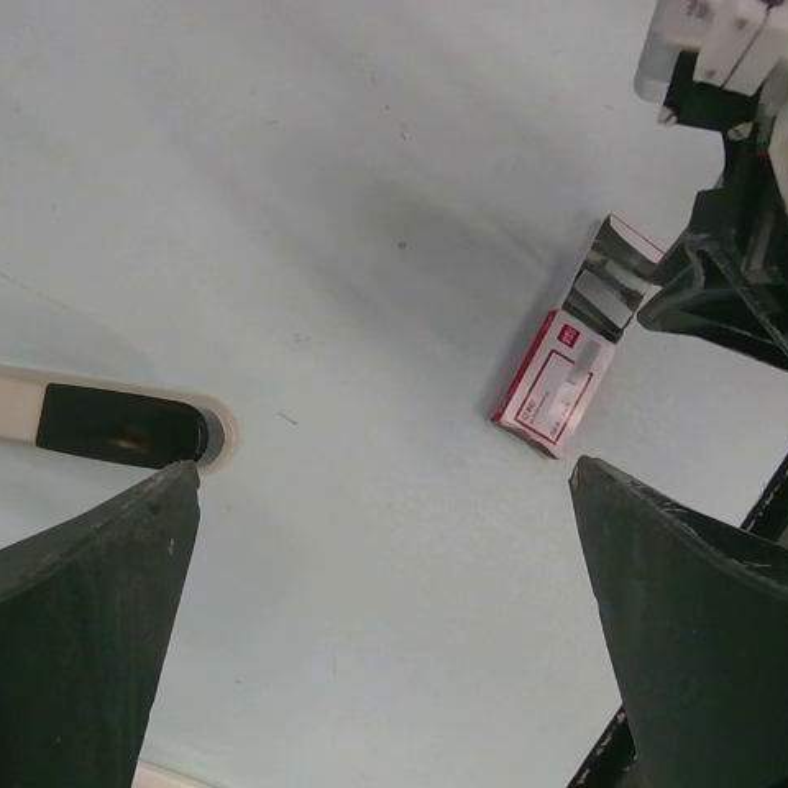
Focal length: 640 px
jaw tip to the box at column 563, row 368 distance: 20.3 centimeters.
